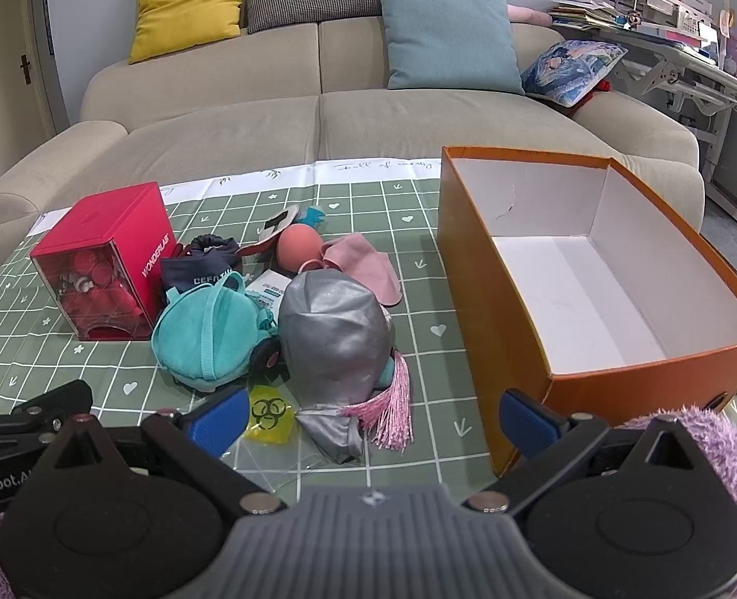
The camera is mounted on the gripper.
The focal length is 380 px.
The pink tassel at 394,405: more than 20 inches from the lens or not? -> nope
Estimate the true distance between the empty orange box at 579,390 and pixel 415,101. Report lengths in inches. Just the number. -> 36.2
What depth would a depth sensor at the camera report for the teal plush pouch at 208,335 (inches)? Just the number. -> 11.1
how far the red cube box at 107,265 from the navy pouch at 197,270
Report lengths in inches. Just the number. -> 3.5
i need the depth for the yellow biohazard packet at 270,413
Report lengths in inches. Just the number. -> 11.0
What is the depth value of the pink cloth at 366,268 (inches)? Just the number. -> 14.8
How far is the red cube box at 107,265 from where the picture was taken (inches)? Just the number. -> 11.6
